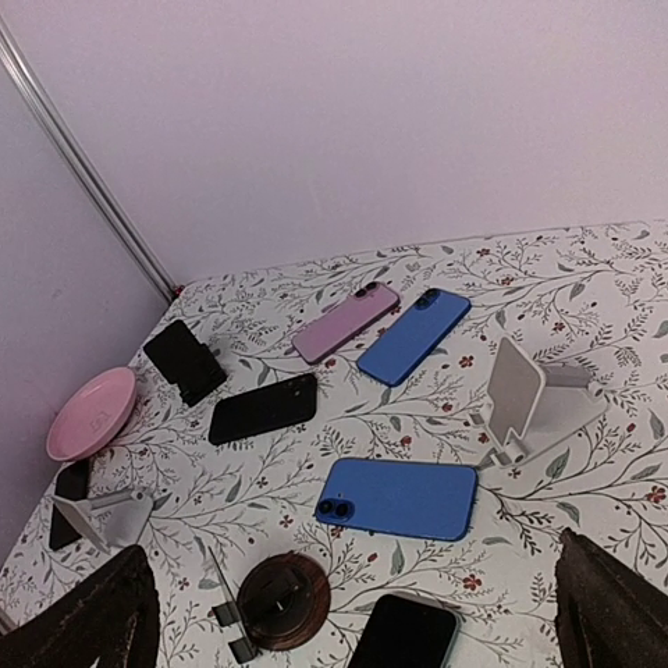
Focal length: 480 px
The lateral correction needed for the round wood-rimmed phone stand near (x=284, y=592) is to the left.
The depth of the round wood-rimmed phone stand is 35.7 cm.
As shown by the wrist cam, the gripper reaches the round wood-rimmed phone stand in aim by moving down.
